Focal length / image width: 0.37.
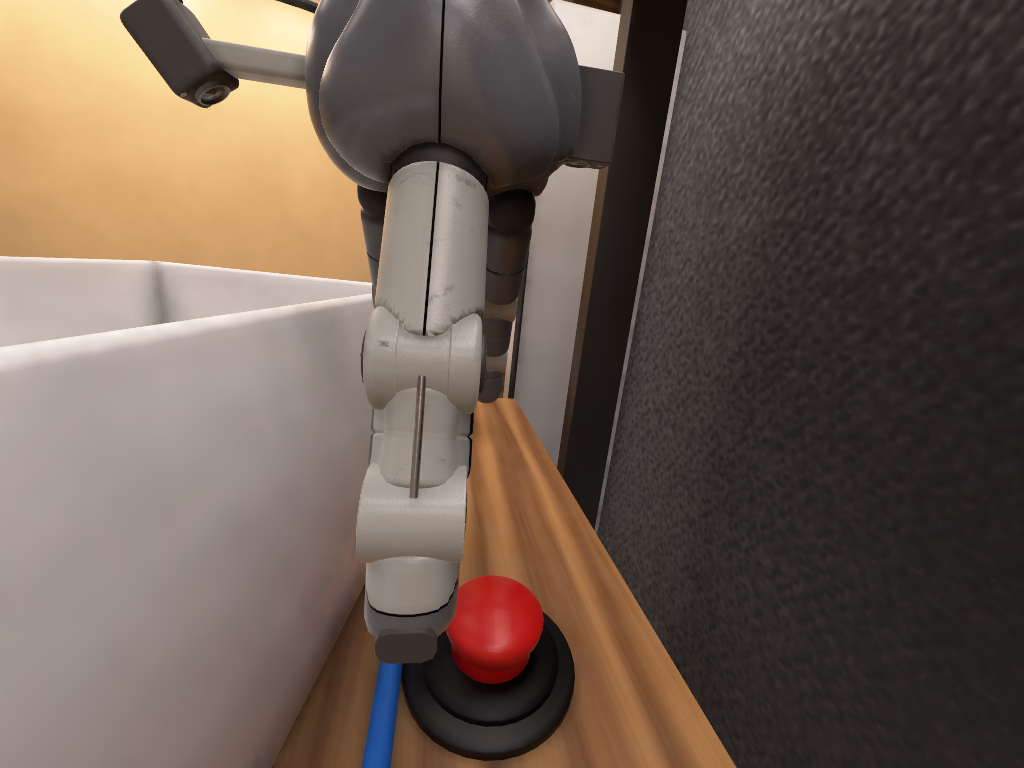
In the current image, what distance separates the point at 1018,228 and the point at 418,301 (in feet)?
2.313

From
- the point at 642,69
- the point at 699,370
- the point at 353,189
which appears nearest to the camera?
the point at 642,69

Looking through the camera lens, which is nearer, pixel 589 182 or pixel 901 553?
pixel 901 553

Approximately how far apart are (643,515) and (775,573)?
1.529 ft

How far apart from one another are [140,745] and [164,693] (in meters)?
0.015

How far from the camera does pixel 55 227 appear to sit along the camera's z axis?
1.407 meters

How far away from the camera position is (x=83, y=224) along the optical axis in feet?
4.655

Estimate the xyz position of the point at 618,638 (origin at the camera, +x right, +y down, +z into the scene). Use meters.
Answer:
(0.097, 0.232, 0.371)

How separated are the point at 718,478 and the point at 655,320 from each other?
486 millimetres

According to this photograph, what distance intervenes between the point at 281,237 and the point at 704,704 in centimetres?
192.8

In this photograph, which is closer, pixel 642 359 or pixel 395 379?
pixel 395 379

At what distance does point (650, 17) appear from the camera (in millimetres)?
697

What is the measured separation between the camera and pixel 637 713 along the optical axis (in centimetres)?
30.8

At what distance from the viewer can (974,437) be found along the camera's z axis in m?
0.485

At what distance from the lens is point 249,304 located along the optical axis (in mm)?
507

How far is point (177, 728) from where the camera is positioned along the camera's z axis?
0.550 ft

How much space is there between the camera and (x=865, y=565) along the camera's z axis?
1.959ft

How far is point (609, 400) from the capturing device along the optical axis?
2.922 ft

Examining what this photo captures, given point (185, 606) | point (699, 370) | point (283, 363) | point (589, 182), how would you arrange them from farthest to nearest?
point (589, 182)
point (699, 370)
point (283, 363)
point (185, 606)

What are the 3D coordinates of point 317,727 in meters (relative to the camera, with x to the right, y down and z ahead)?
(-0.133, 0.234, 0.278)

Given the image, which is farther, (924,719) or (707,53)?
(707,53)

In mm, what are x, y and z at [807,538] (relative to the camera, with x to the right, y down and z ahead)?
(500, 261, 689)

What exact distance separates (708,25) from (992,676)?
1334 mm
